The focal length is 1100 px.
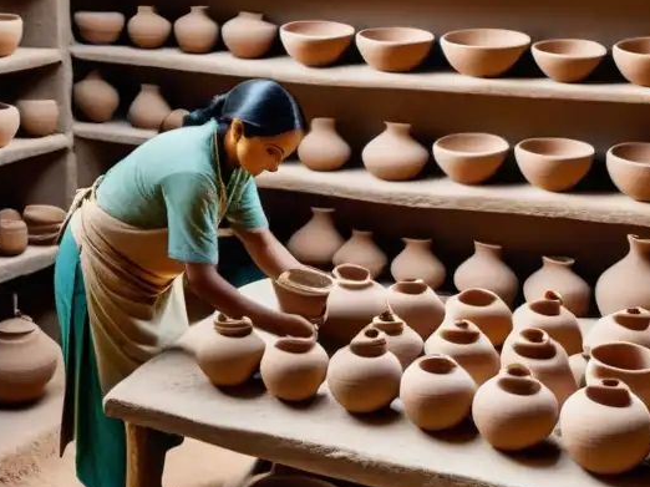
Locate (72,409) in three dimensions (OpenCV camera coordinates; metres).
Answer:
(-0.80, 0.53, 3.50)

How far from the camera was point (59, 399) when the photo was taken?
178 inches

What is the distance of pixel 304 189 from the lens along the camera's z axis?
4249 mm

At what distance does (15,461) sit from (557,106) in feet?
7.92

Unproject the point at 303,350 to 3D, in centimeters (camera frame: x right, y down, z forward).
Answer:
(-6, 29, 300)

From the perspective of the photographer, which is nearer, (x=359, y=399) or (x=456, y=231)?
(x=359, y=399)

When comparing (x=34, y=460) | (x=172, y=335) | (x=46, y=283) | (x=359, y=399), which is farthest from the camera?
(x=46, y=283)

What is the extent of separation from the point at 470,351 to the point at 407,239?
4.28 feet

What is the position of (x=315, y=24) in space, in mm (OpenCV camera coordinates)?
(-38, -885, 4420)

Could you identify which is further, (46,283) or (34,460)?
(46,283)

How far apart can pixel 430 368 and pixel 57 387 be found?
2265mm

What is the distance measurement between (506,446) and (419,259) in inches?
59.7

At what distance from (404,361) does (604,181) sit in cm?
134

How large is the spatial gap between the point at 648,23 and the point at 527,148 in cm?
62

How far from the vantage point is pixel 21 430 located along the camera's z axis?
420cm

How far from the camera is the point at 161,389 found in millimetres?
3088

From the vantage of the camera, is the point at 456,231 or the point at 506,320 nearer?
the point at 506,320

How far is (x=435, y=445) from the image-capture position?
283 centimetres

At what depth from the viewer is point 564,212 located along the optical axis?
3.82m

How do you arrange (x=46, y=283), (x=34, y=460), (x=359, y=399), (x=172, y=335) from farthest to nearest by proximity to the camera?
1. (x=46, y=283)
2. (x=34, y=460)
3. (x=172, y=335)
4. (x=359, y=399)

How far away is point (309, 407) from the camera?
9.88ft

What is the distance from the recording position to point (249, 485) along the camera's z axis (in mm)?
3348

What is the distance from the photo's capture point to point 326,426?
114 inches
